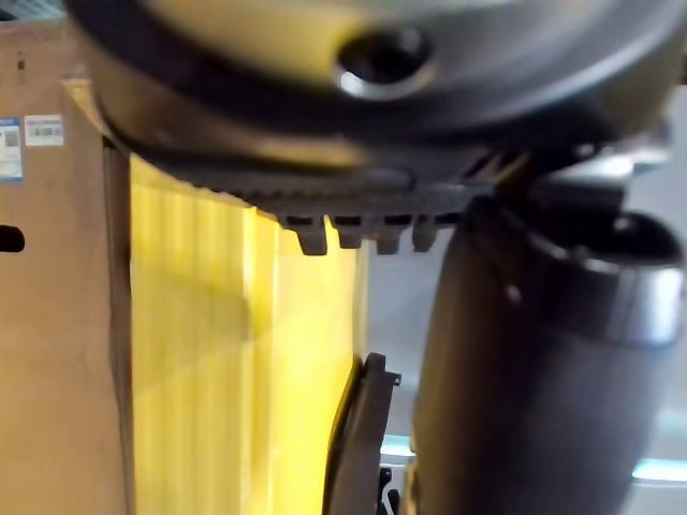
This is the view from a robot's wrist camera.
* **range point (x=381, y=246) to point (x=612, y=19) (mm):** 96
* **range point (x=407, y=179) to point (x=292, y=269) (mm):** 93
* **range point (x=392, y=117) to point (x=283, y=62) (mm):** 16
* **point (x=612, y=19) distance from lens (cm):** 3.8
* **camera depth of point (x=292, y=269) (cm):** 13.8
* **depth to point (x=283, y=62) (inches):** 1.6
